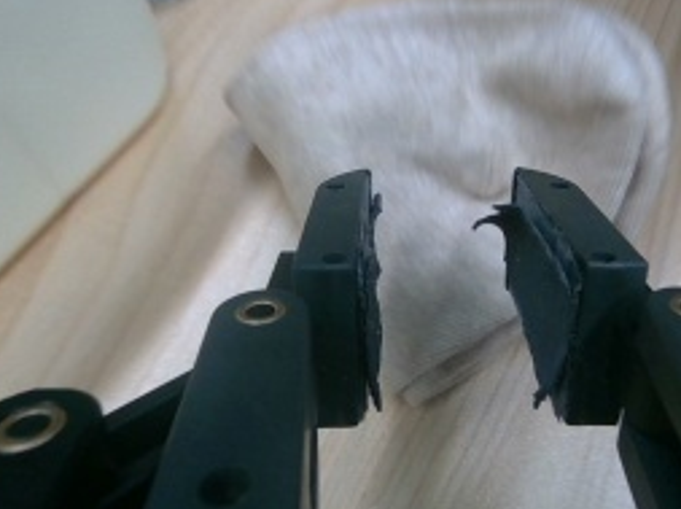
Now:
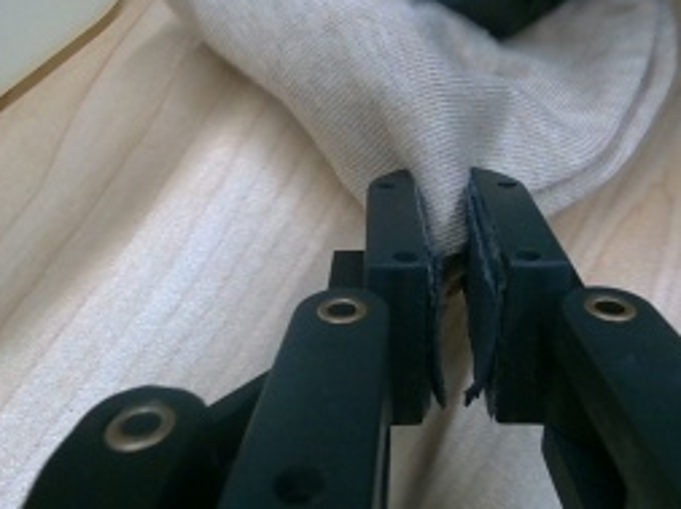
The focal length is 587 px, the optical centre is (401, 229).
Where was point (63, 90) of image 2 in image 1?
[122, 183]
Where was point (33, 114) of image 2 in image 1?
[100, 205]
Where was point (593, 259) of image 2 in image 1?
hidden
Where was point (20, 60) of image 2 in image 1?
[89, 164]
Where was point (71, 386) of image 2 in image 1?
hidden
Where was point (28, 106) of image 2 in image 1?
[95, 199]
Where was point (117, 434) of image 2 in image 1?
on the gripper
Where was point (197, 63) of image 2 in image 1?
[229, 150]
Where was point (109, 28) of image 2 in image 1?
[153, 127]
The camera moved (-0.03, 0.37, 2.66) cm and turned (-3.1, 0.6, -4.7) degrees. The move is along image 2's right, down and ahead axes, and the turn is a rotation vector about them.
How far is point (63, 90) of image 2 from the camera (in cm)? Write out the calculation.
Same point in image 1: (122, 183)
Lens distortion: small
Corrected for the turn = (122, 183) rotated by (3.1, -0.6, 4.7) degrees = (119, 127)
Disparity in x = 119 - 63 = 56 px
Pixels from centre = 119 - 401 = -282 px
Depth = (focal length * move right - pixels from centre * move ahead) / disparity = (587 * (-0.03) - (-282) * 2.66) / 56 = (-17.61 - (-750.12)) / 56 = 732.51 / 56 = 13.1 cm
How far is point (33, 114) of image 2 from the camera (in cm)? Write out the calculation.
Same point in image 1: (100, 205)
Lens distortion: small
Corrected for the turn = (100, 205) rotated by (3.1, -0.6, 4.7) degrees = (95, 148)
Disparity in x = 95 - 33 = 62 px
Pixels from centre = 95 - 401 = -306 px
Depth = (focal length * move right - pixels from centre * move ahead) / disparity = (587 * (-0.03) - (-306) * 2.66) / 62 = (-17.61 - (-813.96)) / 62 = 796.35 / 62 = 12.8 cm
